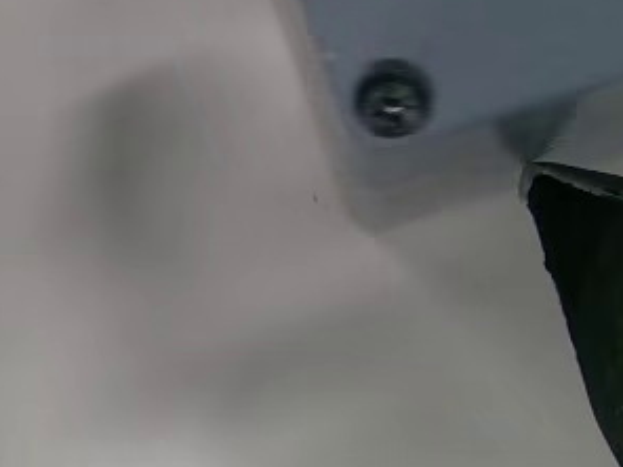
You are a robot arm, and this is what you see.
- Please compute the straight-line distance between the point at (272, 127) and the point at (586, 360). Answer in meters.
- 0.063 m
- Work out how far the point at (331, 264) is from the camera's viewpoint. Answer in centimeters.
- 13.3 cm
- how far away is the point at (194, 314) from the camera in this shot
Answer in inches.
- 5.2 in
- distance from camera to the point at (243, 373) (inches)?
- 5.1 in
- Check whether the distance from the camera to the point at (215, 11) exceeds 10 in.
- no
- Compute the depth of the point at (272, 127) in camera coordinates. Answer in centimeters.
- 13.8 cm
